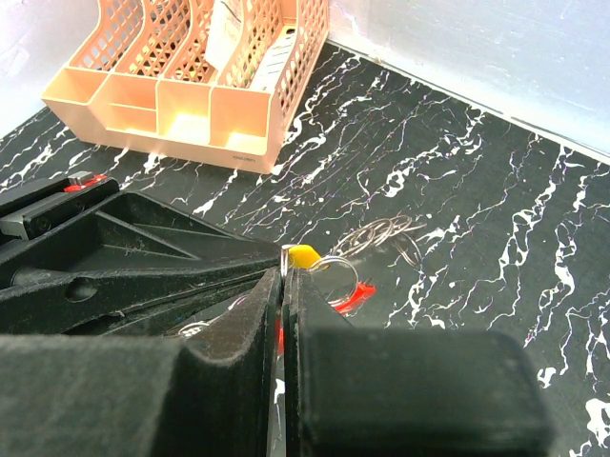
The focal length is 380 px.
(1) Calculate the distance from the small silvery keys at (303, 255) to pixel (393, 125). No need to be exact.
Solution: about 41 cm
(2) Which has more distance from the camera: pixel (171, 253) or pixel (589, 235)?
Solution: pixel (589, 235)
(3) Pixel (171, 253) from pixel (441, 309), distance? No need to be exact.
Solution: about 33 cm
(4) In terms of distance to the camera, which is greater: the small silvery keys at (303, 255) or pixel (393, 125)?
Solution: pixel (393, 125)
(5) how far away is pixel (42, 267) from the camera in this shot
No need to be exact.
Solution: about 13 cm
